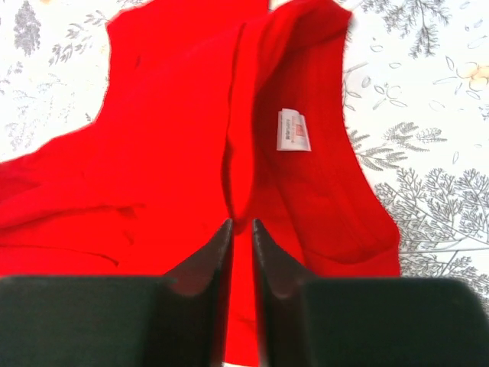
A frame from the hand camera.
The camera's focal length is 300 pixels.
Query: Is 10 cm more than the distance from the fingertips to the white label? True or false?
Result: true
